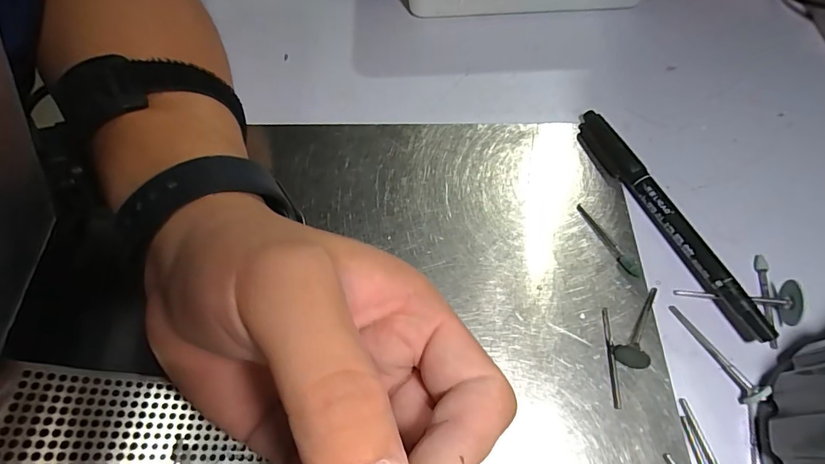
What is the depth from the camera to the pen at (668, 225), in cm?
21.5
